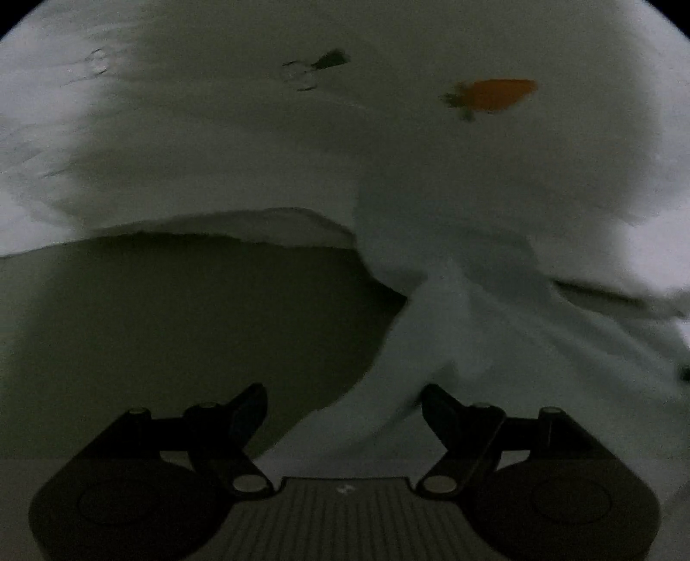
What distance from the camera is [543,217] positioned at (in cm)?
25.1

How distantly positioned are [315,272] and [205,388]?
0.126m

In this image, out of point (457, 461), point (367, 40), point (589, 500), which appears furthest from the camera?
point (367, 40)

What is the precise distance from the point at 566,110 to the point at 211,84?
0.968ft

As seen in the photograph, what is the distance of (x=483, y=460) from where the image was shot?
0.222 ft

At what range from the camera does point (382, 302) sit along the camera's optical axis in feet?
0.786

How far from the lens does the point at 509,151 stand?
0.216 meters

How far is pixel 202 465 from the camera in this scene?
6.6cm

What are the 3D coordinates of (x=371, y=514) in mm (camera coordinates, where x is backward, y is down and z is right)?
(-53, 38, 5)

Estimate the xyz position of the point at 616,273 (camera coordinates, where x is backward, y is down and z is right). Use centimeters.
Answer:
(-26.8, -4.8, 31.7)

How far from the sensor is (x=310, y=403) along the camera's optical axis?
0.176 meters

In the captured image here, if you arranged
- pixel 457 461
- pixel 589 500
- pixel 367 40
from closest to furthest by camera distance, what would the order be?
pixel 589 500 < pixel 457 461 < pixel 367 40

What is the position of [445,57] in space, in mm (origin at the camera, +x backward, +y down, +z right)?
(-171, -189, 76)

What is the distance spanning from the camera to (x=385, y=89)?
197 millimetres

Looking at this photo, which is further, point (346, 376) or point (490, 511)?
point (346, 376)

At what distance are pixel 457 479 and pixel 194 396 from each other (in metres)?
0.156

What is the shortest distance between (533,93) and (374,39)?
0.429 ft

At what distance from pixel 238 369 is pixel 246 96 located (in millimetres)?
210

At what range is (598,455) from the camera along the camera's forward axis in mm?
62

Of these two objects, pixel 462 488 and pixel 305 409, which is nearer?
pixel 462 488

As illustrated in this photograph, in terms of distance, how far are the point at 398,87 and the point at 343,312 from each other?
177mm

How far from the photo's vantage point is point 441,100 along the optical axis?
19.7cm
